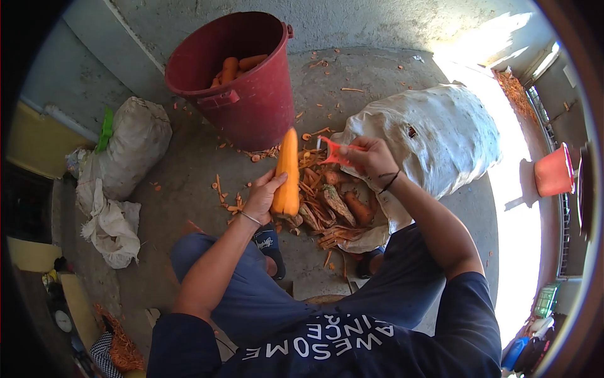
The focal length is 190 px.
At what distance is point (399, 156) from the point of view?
61.0 centimetres

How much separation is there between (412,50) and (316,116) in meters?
1.027

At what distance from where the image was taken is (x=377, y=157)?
0.333 meters

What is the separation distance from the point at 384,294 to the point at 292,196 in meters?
0.296

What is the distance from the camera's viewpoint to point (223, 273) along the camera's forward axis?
1.111 feet

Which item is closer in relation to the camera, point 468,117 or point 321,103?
point 468,117

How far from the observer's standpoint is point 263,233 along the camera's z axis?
31.13 inches

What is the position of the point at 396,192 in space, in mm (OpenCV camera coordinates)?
(191, 1, 346)

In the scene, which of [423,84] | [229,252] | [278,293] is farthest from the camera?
[423,84]

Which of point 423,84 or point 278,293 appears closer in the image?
point 278,293

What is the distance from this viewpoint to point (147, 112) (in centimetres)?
62.4

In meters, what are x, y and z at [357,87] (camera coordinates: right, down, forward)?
(0.326, -0.583, 0.933)

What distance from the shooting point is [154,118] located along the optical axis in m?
0.706

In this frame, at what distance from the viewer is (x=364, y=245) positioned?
734 millimetres

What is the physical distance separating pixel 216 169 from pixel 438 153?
3.169 feet

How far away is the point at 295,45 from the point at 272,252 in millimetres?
1162

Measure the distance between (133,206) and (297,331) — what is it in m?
1.149

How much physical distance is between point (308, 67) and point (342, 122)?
1.451 ft

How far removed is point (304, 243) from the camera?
0.813m

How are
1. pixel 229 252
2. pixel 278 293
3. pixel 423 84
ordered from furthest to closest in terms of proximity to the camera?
pixel 423 84 → pixel 278 293 → pixel 229 252

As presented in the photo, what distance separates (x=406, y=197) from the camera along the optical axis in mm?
333

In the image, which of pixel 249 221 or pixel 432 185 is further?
pixel 432 185

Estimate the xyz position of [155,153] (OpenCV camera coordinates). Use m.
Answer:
(-0.749, -0.202, 0.790)
